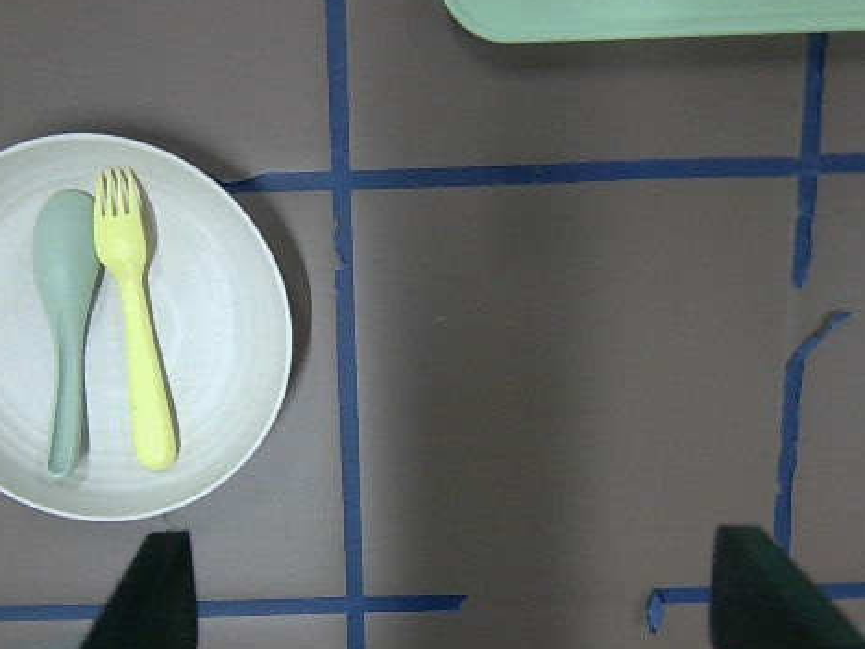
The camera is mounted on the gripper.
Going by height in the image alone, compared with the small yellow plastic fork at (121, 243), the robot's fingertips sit lower.
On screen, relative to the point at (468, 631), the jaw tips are higher.
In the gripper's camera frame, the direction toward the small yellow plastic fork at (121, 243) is up.
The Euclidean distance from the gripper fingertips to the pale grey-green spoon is 34.4 cm.
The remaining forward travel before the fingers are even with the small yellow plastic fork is 28.7 cm.
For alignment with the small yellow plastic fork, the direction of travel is left.
